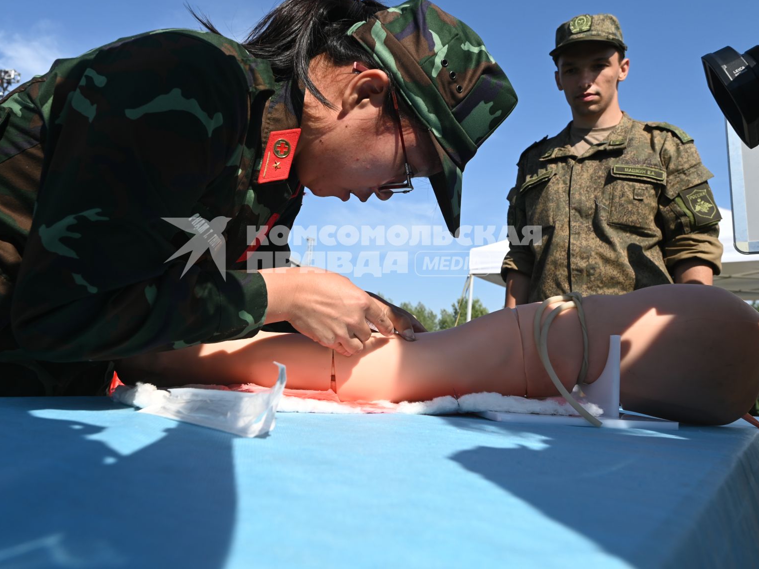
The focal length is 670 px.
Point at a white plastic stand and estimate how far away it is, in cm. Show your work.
Position in the image: (598, 398)
Edges: (480, 415), (679, 424)
Apparent size = √((679 − 480)² + (424 − 415)²) = 199 px
Physical size ≈ 19.0 cm
Depth = focal length × physical size ÷ apparent size = 670 × 19.0 ÷ 199 = 64.0 cm
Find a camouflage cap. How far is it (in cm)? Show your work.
Position in the image: (441, 84)
Edges: (407, 2), (458, 226)
Apparent size = √((458 − 407)² + (226 − 2)²) = 230 px
Physical size ≈ 25.6 cm
Depth = focal length × physical size ÷ apparent size = 670 × 25.6 ÷ 230 = 74.6 cm
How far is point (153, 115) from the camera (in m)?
0.541
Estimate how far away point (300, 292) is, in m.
0.660
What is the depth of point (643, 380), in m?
0.659
